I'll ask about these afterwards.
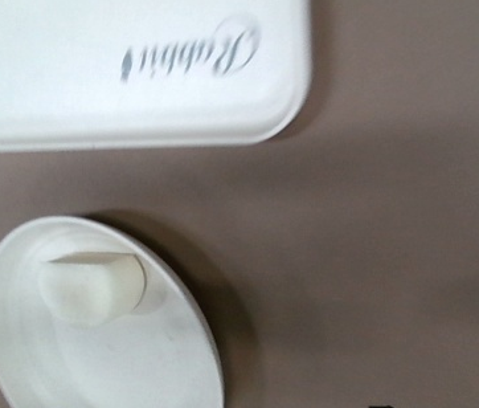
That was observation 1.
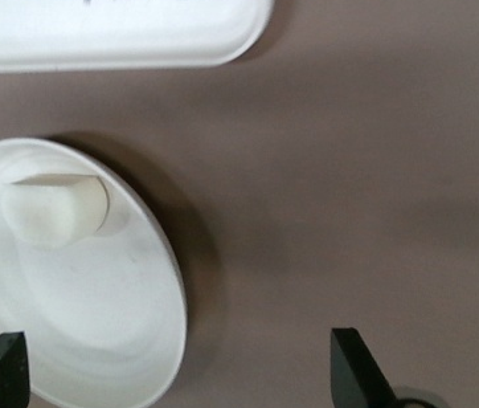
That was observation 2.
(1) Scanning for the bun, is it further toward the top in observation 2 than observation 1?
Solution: yes
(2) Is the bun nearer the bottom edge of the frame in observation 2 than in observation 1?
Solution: no
